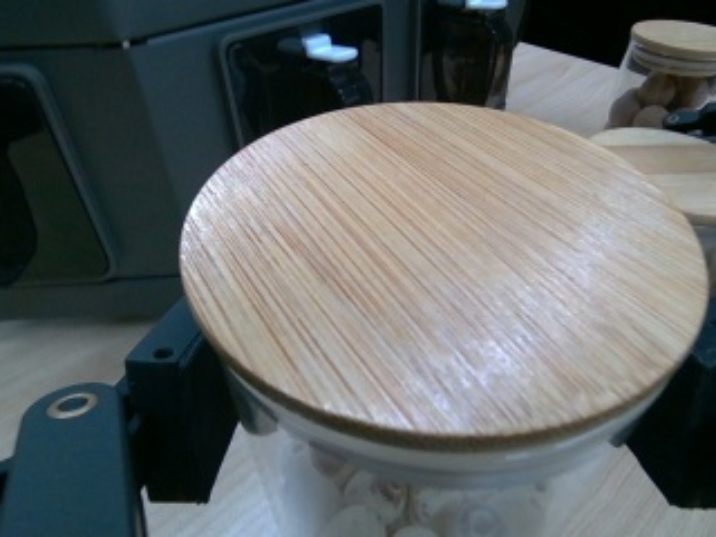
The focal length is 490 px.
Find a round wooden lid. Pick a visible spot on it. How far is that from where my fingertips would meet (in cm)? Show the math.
Where the fingertips would meet: at (412, 301), depth ≈ 11.4 cm
Round wooden lid: at (446, 274), depth ≈ 6.3 cm
Forward = object depth - fingertip depth = 6.3 - 11.4 = -5.1 cm
Right of the fingertips ≈ 0.0 cm
Down from the fingertips ≈ -0.7 cm
Distance = √(forward² + right² + down²) = √((-5.1)² + 0.0² + (-0.7)²) = 5.1 cm
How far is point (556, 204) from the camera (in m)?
0.07
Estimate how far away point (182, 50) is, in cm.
12.9
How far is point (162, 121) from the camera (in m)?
0.13
